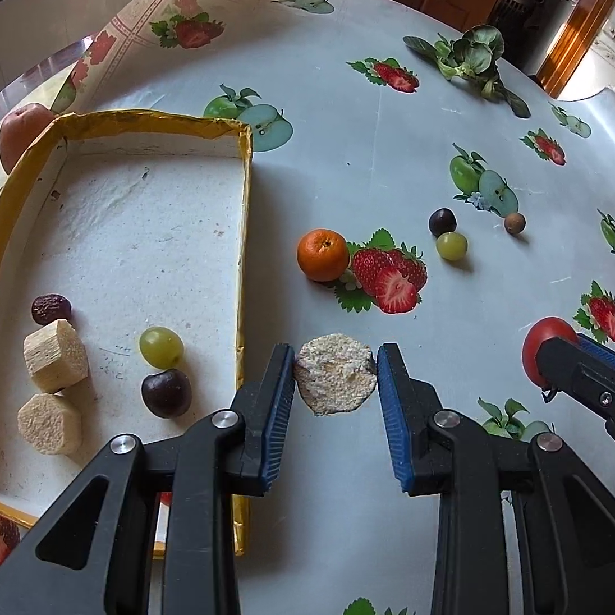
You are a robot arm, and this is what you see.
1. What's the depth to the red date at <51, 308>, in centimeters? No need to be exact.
Close to 16 cm.
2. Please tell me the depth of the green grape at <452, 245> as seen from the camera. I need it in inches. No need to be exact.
10 in.
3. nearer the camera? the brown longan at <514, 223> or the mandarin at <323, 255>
The mandarin, it seems.
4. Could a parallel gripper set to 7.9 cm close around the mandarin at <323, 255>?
yes
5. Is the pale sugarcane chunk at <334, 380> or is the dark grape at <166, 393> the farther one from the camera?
The dark grape is the farther one.
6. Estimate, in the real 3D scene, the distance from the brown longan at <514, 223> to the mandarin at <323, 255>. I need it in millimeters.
206 mm
